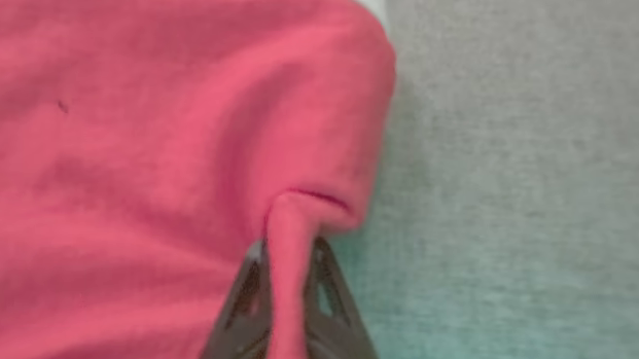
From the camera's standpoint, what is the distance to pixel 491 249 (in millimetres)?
117

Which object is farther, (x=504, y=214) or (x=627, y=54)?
(x=627, y=54)

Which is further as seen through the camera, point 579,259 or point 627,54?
point 627,54

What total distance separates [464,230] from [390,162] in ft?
0.082

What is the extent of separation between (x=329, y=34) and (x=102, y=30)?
0.170ft

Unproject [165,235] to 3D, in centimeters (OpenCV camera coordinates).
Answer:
(-3.2, 1.1, 10.1)

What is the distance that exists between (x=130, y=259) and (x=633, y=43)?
0.160m

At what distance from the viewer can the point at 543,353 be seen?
104 millimetres

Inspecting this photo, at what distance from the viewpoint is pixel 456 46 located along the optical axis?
0.521 ft

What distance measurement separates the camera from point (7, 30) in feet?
0.370

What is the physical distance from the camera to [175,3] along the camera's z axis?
4.53 inches

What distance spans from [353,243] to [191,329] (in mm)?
43

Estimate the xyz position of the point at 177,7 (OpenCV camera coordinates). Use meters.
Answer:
(-0.032, -0.039, 0.115)

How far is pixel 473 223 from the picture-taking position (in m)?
0.121

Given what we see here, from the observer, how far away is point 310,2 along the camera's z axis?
11.7 centimetres

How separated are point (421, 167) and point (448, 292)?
1.33 inches

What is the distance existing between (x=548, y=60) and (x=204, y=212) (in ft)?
0.375

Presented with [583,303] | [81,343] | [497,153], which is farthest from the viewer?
[497,153]

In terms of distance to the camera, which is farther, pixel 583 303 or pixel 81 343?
pixel 583 303

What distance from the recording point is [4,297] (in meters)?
0.091

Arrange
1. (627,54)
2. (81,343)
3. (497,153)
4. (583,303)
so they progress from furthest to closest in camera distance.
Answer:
(627,54) → (497,153) → (583,303) → (81,343)

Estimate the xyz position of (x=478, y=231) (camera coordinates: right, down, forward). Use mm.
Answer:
(37, 12, 120)

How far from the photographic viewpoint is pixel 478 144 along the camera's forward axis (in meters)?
0.135
